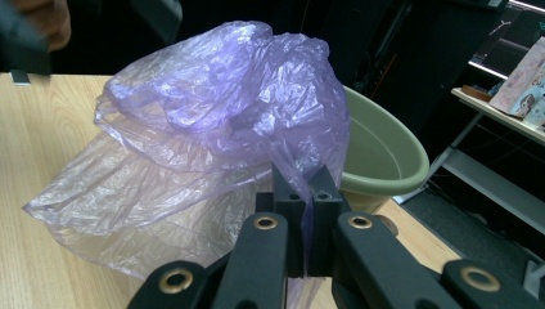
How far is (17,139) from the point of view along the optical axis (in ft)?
1.23

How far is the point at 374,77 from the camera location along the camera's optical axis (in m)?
2.04

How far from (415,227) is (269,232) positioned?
52.8 cm

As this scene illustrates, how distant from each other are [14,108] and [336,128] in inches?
20.29

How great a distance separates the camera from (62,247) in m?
0.28

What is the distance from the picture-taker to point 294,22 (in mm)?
1548

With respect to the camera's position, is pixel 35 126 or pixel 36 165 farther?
pixel 35 126

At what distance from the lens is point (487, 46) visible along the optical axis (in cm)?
149.2

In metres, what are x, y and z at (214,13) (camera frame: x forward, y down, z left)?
(1.415, -0.717, 0.294)

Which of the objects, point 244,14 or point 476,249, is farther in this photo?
point 476,249

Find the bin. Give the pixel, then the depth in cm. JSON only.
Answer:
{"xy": [387, 151], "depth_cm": 31.9}

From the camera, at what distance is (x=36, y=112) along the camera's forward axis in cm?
42.7

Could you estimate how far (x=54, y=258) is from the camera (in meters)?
0.27

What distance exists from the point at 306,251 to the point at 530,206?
6.863ft

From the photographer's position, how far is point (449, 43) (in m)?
1.53

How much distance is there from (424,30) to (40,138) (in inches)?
77.93

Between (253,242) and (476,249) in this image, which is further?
(476,249)

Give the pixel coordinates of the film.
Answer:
(212, 108)

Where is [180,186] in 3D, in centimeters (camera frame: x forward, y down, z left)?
(15.4, 1.7, 5.0)
